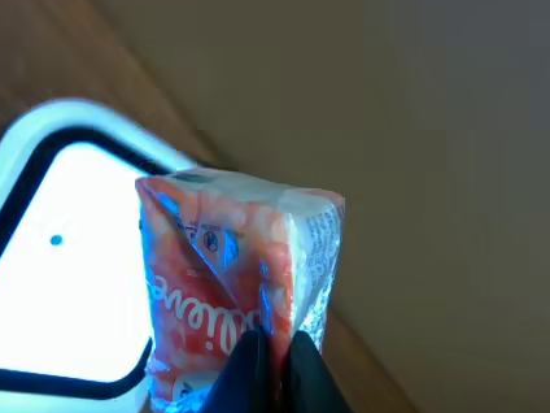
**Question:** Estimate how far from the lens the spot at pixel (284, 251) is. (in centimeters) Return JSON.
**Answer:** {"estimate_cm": 8.7}

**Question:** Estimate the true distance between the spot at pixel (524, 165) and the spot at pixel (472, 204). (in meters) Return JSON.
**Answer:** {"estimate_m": 0.041}

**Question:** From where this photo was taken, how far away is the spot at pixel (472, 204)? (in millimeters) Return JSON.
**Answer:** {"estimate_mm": 254}

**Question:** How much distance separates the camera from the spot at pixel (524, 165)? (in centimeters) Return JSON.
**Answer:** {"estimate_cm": 22.1}

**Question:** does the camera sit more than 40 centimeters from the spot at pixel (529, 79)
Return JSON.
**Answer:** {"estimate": false}

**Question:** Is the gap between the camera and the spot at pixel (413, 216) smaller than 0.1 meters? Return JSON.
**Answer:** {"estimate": false}

